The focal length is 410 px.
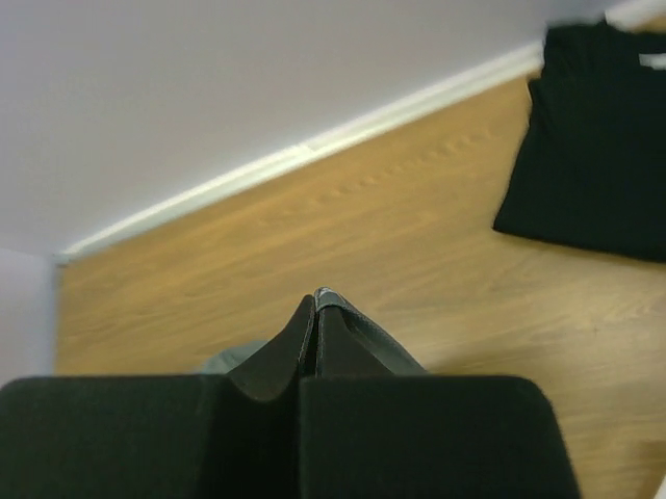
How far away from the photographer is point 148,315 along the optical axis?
2.225 feet

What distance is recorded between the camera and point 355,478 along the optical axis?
0.094 feet

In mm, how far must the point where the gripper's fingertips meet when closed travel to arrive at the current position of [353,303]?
369

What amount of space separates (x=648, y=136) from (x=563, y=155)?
72 mm

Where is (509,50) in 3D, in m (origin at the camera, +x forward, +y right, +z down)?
(0.489, 0.210, -0.243)

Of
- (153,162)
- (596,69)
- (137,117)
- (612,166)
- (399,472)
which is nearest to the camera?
(399,472)

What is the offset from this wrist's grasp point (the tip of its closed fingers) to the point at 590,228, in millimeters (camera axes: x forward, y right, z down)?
(231, 245, -42)

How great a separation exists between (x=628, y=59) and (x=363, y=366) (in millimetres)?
494

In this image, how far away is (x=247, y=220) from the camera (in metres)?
0.627

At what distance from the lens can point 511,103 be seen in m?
0.482

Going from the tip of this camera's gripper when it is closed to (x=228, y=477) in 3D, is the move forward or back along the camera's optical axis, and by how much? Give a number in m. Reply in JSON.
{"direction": "back", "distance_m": 0.108}

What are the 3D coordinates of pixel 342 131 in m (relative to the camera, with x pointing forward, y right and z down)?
(0.583, 0.010, -0.172)

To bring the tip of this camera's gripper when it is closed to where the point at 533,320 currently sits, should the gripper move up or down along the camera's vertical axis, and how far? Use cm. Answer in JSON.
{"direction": "down", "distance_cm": 5.1}

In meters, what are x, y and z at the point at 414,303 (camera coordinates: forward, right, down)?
(0.479, 0.092, 0.060)

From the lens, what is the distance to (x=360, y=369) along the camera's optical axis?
0.269 ft

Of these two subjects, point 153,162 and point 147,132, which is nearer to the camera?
point 147,132

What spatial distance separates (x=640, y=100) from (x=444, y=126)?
0.656 feet

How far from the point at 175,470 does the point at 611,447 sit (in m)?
0.455

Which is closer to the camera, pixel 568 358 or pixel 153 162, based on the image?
pixel 568 358

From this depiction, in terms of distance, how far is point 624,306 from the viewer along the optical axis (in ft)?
1.262

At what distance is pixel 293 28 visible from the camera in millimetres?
424

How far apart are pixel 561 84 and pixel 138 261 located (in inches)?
27.01

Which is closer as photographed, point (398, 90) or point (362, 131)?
point (398, 90)

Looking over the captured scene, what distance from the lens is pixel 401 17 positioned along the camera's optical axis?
0.427m

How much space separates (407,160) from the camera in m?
0.527

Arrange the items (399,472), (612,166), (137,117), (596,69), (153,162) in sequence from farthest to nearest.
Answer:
(153,162) → (137,117) → (596,69) → (612,166) → (399,472)

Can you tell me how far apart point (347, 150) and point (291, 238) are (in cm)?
14.6
